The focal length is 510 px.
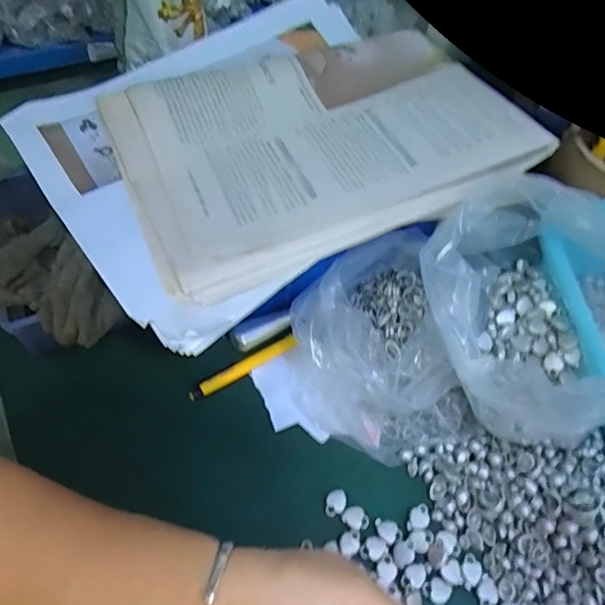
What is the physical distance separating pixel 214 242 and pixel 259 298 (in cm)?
4.5

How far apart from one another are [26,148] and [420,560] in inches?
14.69

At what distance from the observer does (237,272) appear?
30.6 cm

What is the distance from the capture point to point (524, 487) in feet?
1.09

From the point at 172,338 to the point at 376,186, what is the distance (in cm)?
16.7

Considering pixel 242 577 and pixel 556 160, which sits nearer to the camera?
pixel 242 577

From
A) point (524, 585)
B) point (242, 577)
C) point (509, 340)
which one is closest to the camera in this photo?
point (242, 577)

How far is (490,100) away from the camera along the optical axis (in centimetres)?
37.7

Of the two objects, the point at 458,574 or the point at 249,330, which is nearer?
the point at 458,574

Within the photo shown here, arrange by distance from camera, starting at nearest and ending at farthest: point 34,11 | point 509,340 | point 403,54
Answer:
point 509,340 < point 403,54 < point 34,11

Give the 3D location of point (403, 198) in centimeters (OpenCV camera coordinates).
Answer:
(6.6, -6.9, 33.4)

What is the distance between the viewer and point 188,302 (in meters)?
0.30

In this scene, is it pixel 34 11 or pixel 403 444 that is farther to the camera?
pixel 34 11

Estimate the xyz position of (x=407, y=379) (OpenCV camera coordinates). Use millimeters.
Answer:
(71, 52, 342)

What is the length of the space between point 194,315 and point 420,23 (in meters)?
1.77

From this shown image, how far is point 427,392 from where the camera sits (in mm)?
338

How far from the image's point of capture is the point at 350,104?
0.39 meters

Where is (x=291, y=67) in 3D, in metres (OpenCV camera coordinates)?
(-0.009, -0.190, 0.409)

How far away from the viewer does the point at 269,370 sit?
380 millimetres

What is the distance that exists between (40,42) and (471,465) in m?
1.66

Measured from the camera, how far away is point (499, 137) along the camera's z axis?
35.4cm

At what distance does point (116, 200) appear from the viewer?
0.34 meters

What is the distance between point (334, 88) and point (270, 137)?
0.239ft
